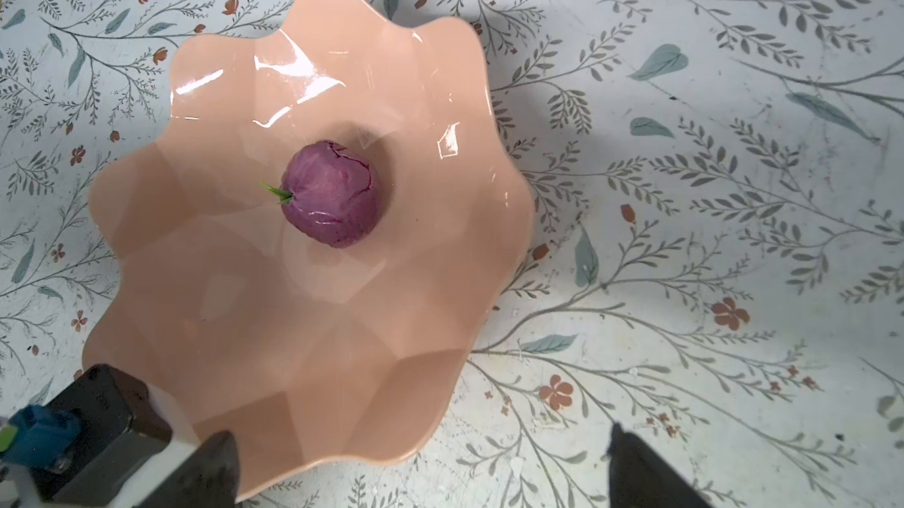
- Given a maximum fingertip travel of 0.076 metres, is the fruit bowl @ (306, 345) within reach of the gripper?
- no
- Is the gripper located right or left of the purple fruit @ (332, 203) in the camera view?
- right
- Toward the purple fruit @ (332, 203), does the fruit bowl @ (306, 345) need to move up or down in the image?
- up
